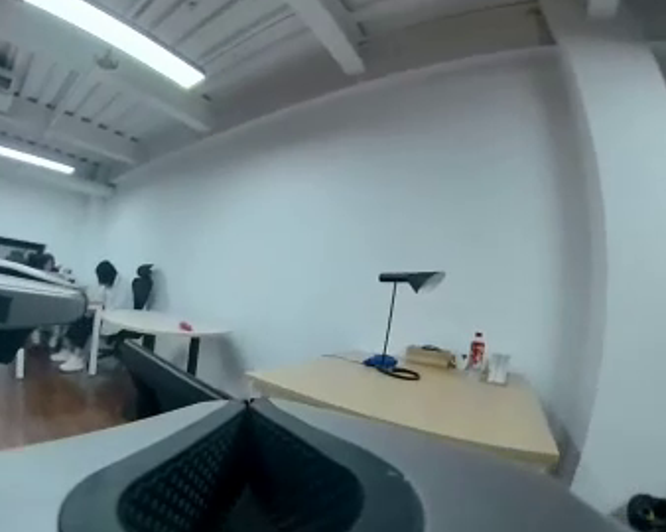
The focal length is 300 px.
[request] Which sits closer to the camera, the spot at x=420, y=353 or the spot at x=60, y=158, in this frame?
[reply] the spot at x=420, y=353
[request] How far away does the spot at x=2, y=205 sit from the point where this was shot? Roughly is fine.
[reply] 2.9 m
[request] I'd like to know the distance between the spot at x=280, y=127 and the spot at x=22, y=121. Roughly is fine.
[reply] 3.5 m
